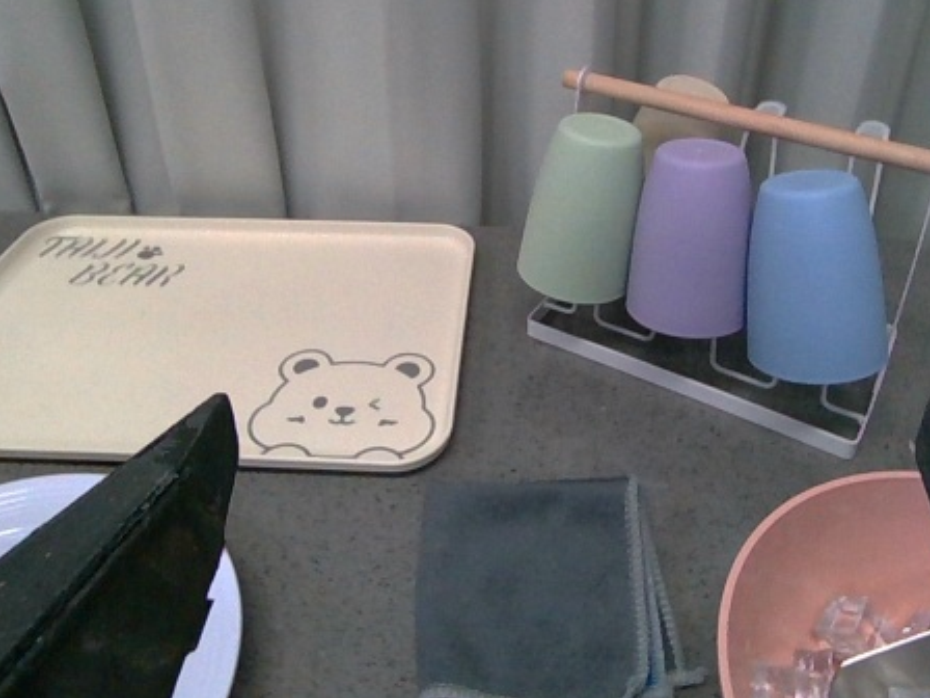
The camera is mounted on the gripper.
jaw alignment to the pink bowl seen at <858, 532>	15.4 cm to the right, then 22.9 cm down
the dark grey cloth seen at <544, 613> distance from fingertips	34.1 cm
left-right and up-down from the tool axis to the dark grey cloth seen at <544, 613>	1.6 cm to the right, then 29.1 cm down
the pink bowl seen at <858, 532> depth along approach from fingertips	17.4 cm
